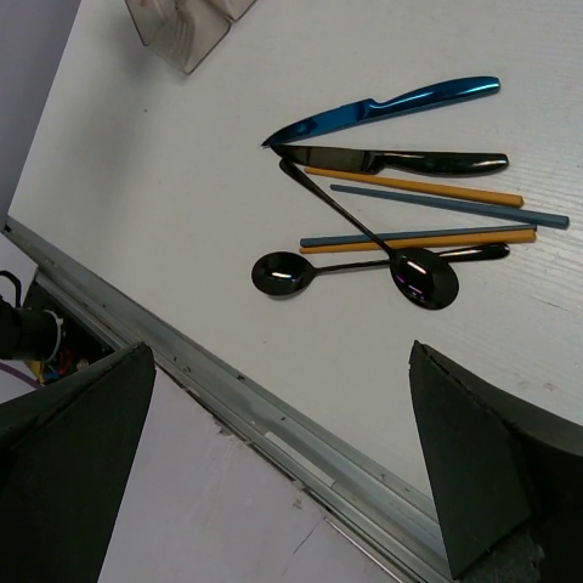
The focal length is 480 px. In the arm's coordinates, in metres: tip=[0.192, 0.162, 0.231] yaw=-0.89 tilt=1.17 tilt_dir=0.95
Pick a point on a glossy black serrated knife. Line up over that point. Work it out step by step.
Glossy black serrated knife: pixel (332, 158)
Spot straight below the gripper: (464, 377)
Error right in the picture ~ -0.100 m
Error up in the picture ~ 0.190 m
Picture right, in the arm's axes = (cos(yaw), sin(yaw)) = (cos(-0.89), sin(-0.89)) = (0.629, -0.777)
Picture up, in the arm's axes = (-sin(yaw), cos(yaw)) = (0.777, 0.629)
Move = error right * picture right + error up * picture up = -0.100 * (0.629, -0.777) + 0.190 * (0.777, 0.629) = (0.085, 0.197) m
Goal = tip + move = (0.192, 0.162) + (0.085, 0.197) = (0.277, 0.359) m
Distance to move = sqrt(0.085**2 + 0.197**2) = 0.215 m
Lined up before moving (within 0.02 m)? 0.215 >= 0.02, so no
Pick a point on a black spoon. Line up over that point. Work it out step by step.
Black spoon: pixel (281, 272)
Spot straight below the gripper: (464, 377)
Error right in the picture ~ -0.143 m
Error up in the picture ~ 0.091 m
Picture right, in the arm's axes = (cos(yaw), sin(yaw)) = (cos(-0.89), sin(-0.89)) = (0.629, -0.777)
Picture up, in the arm's axes = (-sin(yaw), cos(yaw)) = (0.777, 0.629)
Move = error right * picture right + error up * picture up = -0.143 * (0.629, -0.777) + 0.091 * (0.777, 0.629) = (-0.019, 0.168) m
Goal = tip + move = (0.192, 0.162) + (-0.019, 0.168) = (0.173, 0.330) m
Distance to move = sqrt((-0.019)**2 + 0.168**2) = 0.169 m
Lined up before moving (within 0.02 m)? 0.169 >= 0.02, so no
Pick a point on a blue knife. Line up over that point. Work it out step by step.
Blue knife: pixel (459, 90)
Spot straight below the gripper: (464, 377)
Error right in the picture ~ 0.012 m
Error up in the picture ~ 0.214 m
Picture right, in the arm's axes = (cos(yaw), sin(yaw)) = (cos(-0.89), sin(-0.89)) = (0.629, -0.777)
Picture up, in the arm's axes = (-sin(yaw), cos(yaw)) = (0.777, 0.629)
Move = error right * picture right + error up * picture up = 0.012 * (0.629, -0.777) + 0.214 * (0.777, 0.629) = (0.174, 0.125) m
Goal = tip + move = (0.192, 0.162) + (0.174, 0.125) = (0.366, 0.287) m
Distance to move = sqrt(0.174**2 + 0.125**2) = 0.214 m
Lined up before moving (within 0.02 m)? 0.214 >= 0.02, so no
